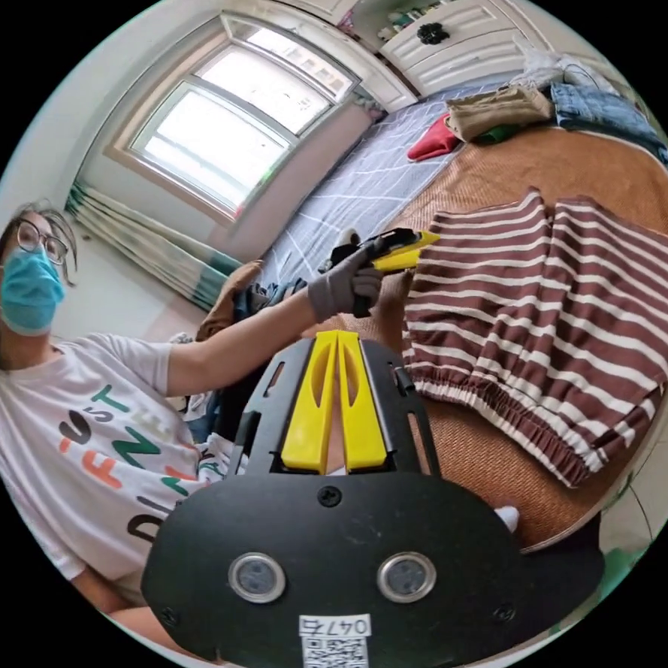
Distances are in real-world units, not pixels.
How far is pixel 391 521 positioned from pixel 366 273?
344mm

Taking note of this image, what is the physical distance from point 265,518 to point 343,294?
0.334 metres

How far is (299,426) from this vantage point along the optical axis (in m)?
0.070

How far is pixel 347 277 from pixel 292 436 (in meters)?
0.309

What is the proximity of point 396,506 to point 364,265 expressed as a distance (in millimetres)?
351

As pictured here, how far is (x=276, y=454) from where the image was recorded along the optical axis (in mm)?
61

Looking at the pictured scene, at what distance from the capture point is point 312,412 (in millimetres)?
75

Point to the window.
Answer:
(240, 131)

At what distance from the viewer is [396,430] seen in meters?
0.067

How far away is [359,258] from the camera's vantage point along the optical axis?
34.6 centimetres

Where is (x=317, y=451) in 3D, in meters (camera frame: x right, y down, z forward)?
(-0.006, 0.038, 0.062)

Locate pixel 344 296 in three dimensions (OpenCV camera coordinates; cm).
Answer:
(1.7, -6.3, 35.3)

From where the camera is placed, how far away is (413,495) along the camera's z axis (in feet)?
0.140

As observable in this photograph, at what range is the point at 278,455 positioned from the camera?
6.2cm

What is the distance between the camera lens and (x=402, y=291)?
0.457 meters
